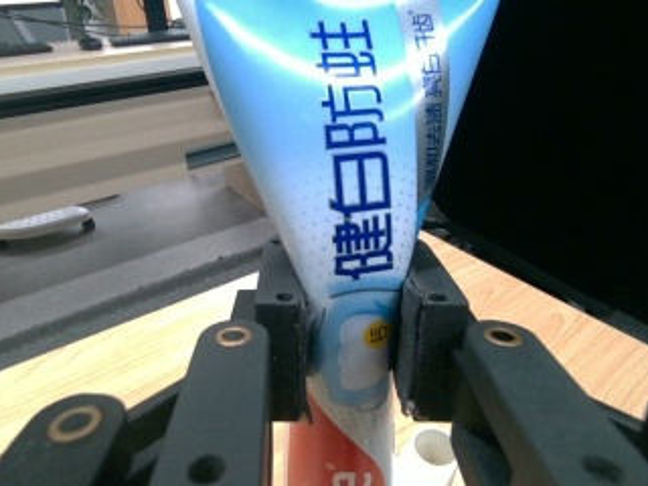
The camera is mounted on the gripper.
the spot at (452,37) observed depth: 8.0 cm
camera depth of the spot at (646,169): 103.1 cm
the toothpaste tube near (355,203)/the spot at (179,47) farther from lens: The spot at (179,47)
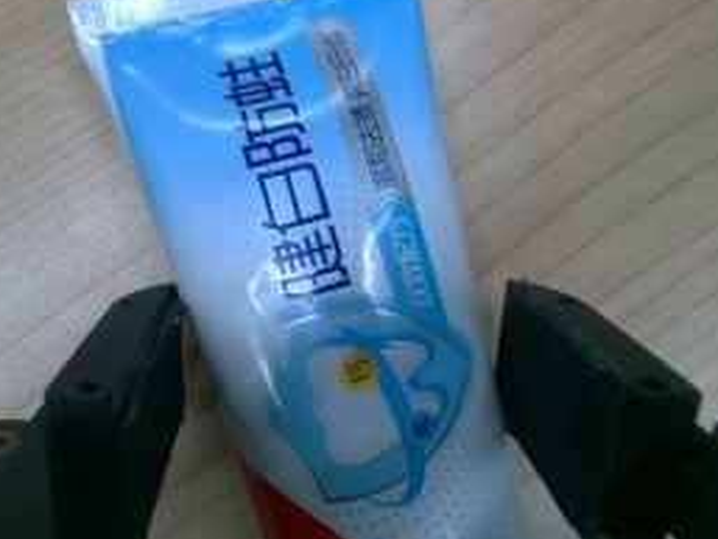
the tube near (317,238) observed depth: 9.0 cm
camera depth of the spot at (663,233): 12.0 cm
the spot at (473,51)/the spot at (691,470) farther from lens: The spot at (473,51)
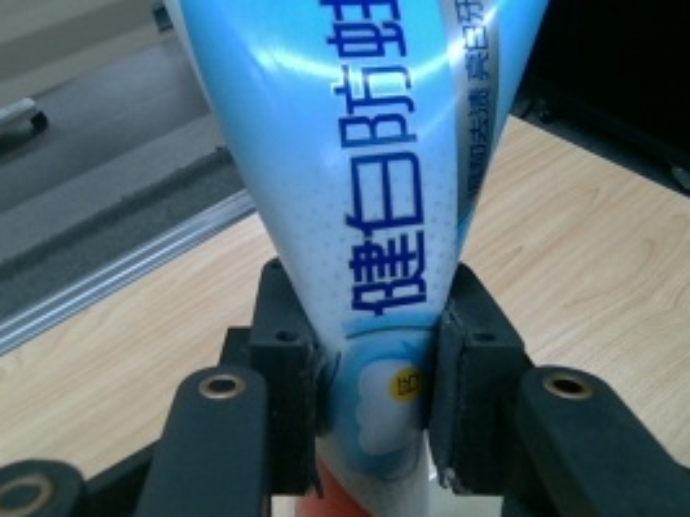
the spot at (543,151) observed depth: 52.3 cm
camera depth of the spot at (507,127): 55.3 cm
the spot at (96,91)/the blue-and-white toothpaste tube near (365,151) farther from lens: The spot at (96,91)
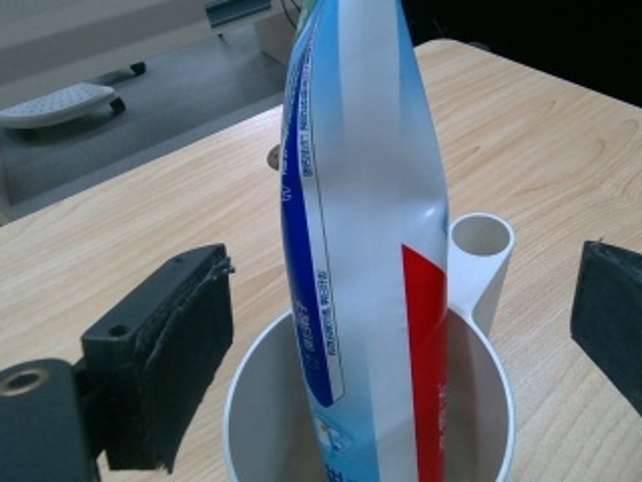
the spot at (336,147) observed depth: 8.8 cm
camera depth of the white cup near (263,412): 13.3 cm
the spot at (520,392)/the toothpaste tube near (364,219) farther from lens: The spot at (520,392)
